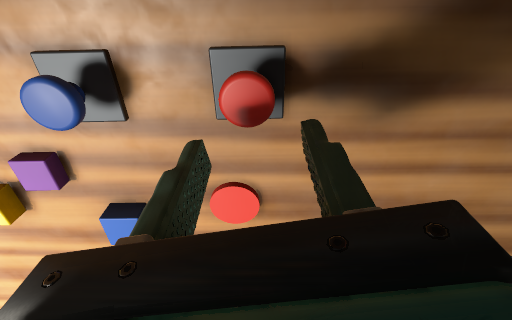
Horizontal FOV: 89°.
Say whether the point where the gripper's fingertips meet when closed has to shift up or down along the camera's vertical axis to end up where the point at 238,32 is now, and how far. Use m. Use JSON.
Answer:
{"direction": "up", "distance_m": 0.088}

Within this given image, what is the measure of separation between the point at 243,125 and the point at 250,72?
0.122 feet

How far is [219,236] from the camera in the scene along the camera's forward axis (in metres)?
0.066

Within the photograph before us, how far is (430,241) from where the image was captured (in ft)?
0.176

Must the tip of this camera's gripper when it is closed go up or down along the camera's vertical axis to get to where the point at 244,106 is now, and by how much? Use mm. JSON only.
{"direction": "up", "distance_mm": 29}

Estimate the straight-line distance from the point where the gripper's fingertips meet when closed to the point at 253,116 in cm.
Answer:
4.0

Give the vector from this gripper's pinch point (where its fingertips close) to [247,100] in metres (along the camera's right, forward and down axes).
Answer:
(-0.005, 0.027, -0.032)

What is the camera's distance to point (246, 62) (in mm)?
204

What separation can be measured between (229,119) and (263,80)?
37 mm

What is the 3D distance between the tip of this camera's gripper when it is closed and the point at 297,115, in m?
0.096

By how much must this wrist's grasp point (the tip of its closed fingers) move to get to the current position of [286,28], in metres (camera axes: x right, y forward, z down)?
(0.024, 0.044, -0.091)

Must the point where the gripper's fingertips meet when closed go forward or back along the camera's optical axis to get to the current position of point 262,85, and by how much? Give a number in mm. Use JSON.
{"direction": "forward", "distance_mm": 21}

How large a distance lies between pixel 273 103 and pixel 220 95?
3.7 centimetres

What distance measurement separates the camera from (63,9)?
0.626ft

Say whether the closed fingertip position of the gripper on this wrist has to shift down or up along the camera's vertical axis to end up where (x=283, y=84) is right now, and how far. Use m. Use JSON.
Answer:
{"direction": "up", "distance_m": 0.053}

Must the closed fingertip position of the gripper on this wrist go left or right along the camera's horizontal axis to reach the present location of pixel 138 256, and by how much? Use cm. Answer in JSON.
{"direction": "left", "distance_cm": 2.9}

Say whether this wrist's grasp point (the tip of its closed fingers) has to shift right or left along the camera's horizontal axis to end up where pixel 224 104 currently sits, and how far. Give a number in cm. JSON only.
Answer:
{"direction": "left", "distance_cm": 2.1}

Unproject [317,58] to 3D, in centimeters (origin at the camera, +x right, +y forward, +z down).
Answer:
(4.9, 20.8, -8.1)

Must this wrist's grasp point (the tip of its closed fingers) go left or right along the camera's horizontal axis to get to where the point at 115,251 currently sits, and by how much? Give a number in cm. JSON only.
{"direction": "left", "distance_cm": 3.6}

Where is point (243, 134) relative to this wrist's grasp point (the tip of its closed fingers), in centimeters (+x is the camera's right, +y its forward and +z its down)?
(-1.0, 9.2, -1.5)
